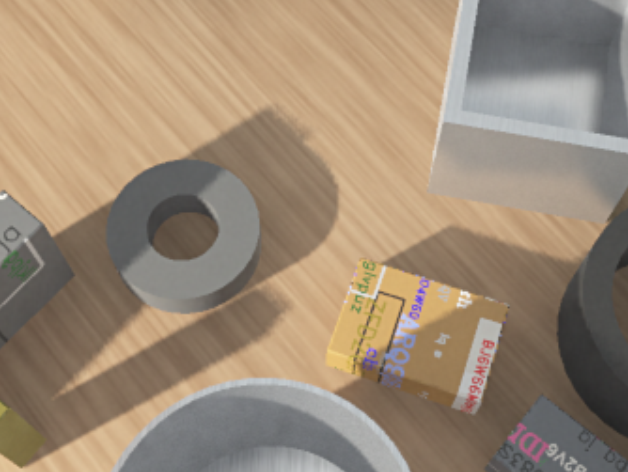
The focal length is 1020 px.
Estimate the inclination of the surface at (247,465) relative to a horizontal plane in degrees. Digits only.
0

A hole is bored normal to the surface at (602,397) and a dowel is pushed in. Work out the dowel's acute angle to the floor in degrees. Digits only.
0

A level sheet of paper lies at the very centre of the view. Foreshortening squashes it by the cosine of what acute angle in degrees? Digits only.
23

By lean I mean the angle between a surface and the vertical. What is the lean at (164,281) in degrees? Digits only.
90

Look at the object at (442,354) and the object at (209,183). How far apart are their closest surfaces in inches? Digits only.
1.8

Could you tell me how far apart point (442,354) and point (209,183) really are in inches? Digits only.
5.1

